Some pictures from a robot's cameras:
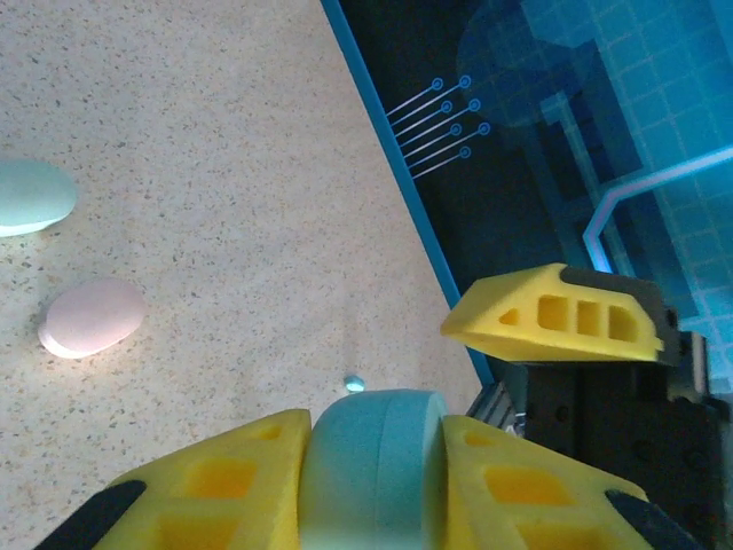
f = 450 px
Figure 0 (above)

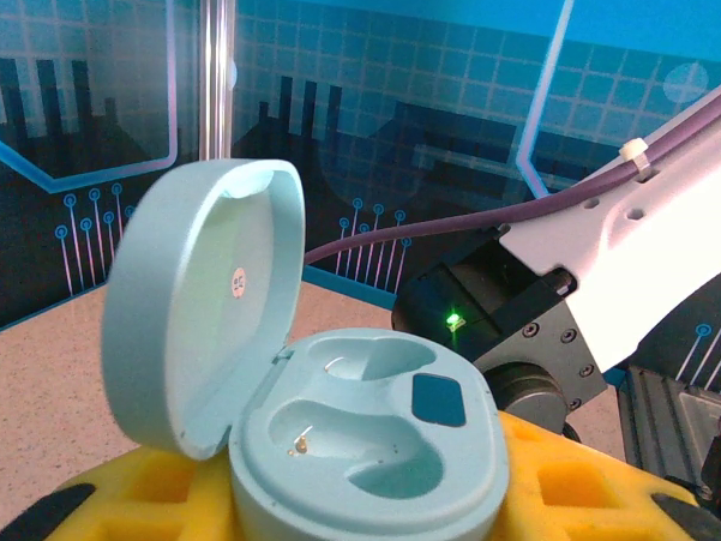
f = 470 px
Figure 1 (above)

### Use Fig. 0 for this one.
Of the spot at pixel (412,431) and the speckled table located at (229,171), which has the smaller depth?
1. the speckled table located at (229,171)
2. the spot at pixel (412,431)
2

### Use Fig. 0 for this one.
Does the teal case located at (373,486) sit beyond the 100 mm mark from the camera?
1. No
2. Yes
1

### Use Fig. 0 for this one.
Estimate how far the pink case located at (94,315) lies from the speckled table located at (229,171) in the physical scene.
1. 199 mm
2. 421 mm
1

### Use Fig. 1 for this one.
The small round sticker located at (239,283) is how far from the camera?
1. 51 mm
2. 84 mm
2

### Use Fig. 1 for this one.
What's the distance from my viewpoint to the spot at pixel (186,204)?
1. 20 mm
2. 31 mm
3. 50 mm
3

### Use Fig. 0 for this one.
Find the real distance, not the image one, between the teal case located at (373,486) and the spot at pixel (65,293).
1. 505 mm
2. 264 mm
2

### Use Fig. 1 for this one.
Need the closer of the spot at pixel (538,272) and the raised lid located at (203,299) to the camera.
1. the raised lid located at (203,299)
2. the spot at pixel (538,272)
1

